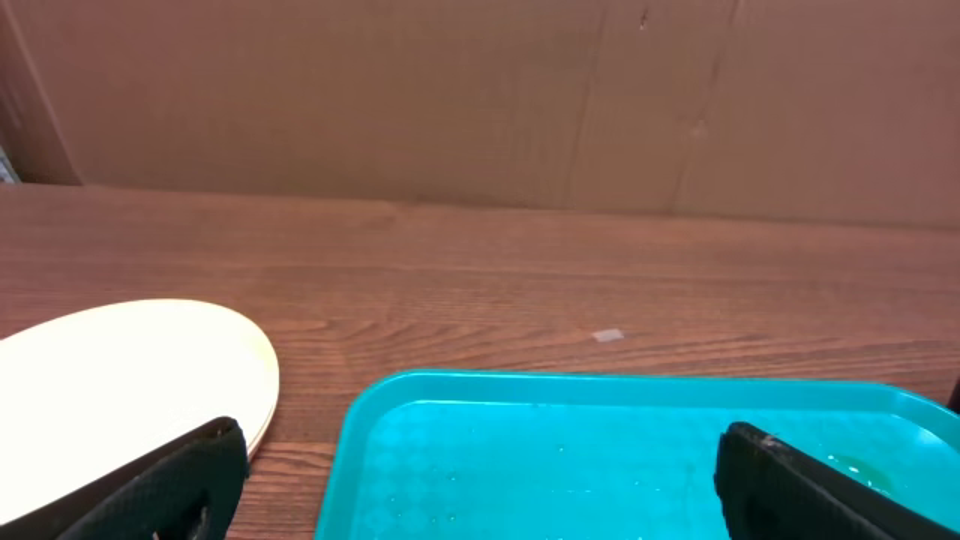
What lateral offset separates the pale yellow plate seen at <122, 374> from the gripper's fingertips?
[A] left 24.1 centimeters
[B] right 24.1 centimeters
=> A
Is the tray seen at <498, 456> located on the left relative to the gripper in this image?
[A] Yes
[B] No
=> B
What vertical jog, in the gripper frame, puts the fingertips in line with the tray seen at <498, 456>?
[A] up 15.5 centimeters
[B] down 15.5 centimeters
=> B
In gripper-forward terms, how far away is the tray seen at <498, 456> from the tips?
[A] 14.1 centimeters
[B] 59.2 centimeters
[C] 28.9 centimeters
=> A
Quick check: fingertips to the pale yellow plate seen at <122, 374>, along the approach axis, how far?
[A] 6.1 centimeters
[B] 10.8 centimeters
[C] 3.5 centimeters
[D] 18.9 centimeters
=> D
